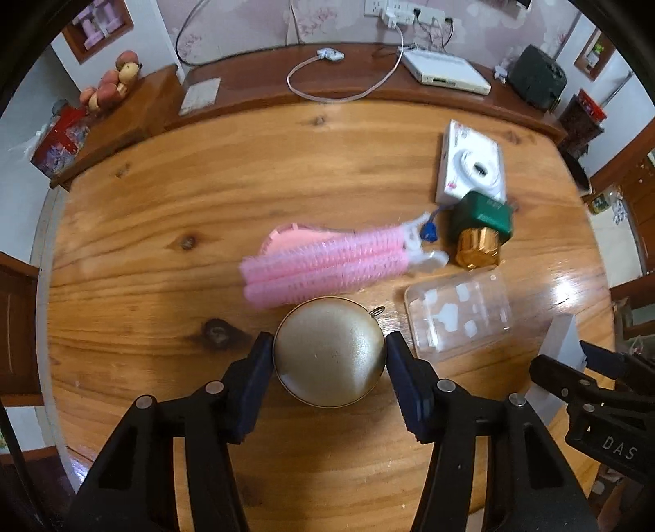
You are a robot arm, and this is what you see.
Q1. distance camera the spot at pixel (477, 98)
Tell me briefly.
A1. Estimated at 626mm.

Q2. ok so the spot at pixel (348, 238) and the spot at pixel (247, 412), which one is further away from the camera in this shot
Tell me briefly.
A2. Looks like the spot at pixel (348, 238).

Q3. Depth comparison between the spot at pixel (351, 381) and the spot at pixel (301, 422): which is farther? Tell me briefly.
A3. The spot at pixel (301, 422), by depth.

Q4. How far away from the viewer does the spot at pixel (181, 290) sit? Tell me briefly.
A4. Roughly 148mm.

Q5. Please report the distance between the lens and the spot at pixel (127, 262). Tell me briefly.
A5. Maybe 152mm.

